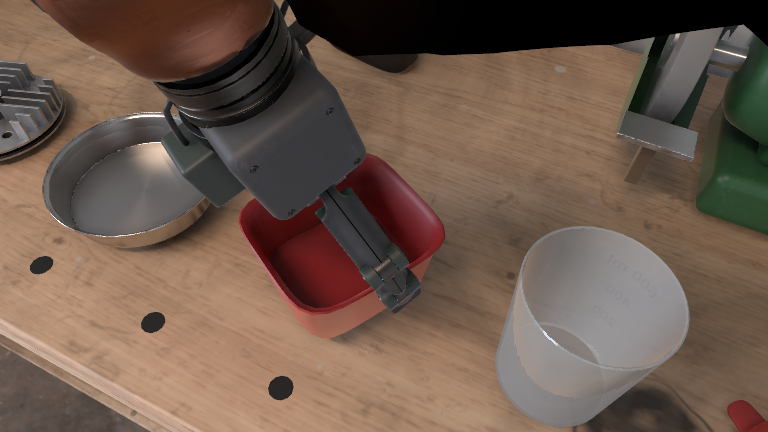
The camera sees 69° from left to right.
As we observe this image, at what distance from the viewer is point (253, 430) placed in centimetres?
39.4

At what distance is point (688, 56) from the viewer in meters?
0.430

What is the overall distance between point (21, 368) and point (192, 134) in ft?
4.502

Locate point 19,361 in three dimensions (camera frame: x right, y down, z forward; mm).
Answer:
(-875, 349, 1332)

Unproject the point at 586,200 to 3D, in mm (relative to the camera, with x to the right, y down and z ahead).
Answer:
(197, -15, 539)

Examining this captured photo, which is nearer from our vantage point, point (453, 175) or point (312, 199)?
point (312, 199)

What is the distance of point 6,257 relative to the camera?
478 millimetres

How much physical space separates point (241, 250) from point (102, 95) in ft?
0.905

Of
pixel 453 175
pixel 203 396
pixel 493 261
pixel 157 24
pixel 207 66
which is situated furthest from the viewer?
pixel 453 175

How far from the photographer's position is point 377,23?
25mm

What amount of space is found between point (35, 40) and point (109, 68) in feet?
0.380

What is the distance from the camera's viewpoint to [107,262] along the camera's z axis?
478 millimetres

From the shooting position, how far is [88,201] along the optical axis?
19.84 inches

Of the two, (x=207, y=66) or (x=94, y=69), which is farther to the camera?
(x=94, y=69)

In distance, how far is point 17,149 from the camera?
0.544 m

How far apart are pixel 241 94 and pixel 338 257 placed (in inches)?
9.40

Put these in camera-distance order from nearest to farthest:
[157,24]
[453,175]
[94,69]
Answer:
[157,24] → [453,175] → [94,69]

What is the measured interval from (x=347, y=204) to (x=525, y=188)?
0.294m

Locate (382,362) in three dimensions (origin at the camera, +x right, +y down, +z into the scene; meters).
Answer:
(-0.001, 0.113, 0.429)

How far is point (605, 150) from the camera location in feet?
1.913

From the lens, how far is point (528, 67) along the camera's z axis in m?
0.668

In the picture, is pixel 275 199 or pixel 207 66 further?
pixel 275 199

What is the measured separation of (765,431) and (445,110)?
40.3 centimetres
